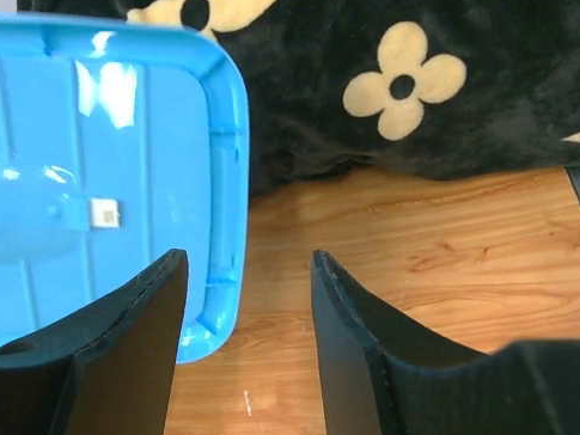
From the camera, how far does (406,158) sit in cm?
48.2

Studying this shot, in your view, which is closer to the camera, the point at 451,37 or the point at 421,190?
the point at 451,37

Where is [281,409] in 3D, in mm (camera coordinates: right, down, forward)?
(-9, 203, 499)

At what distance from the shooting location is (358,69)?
402 mm

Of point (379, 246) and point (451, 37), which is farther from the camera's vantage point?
point (379, 246)

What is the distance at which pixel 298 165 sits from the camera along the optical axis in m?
0.511

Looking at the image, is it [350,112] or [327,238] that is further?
[327,238]

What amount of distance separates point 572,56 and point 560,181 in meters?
0.173

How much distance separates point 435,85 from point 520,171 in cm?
19.7

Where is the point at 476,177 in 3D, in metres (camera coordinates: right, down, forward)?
(0.216, -0.047, 0.548)

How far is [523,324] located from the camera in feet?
1.532

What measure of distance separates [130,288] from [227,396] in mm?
454

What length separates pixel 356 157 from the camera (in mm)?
511

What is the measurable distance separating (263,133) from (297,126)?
0.112 feet

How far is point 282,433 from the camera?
1.598 feet

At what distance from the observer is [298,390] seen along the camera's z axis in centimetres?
50.2

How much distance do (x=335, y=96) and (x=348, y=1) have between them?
80 millimetres

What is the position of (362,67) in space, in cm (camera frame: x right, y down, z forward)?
(6.3, -13.0, 40.0)

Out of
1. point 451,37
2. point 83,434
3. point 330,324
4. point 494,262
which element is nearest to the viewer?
point 83,434

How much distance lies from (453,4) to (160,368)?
361 millimetres

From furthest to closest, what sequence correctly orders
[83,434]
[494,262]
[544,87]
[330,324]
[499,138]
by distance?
[494,262] → [499,138] → [544,87] → [330,324] → [83,434]

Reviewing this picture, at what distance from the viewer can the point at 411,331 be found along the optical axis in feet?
0.278

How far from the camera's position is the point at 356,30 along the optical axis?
38.3 centimetres
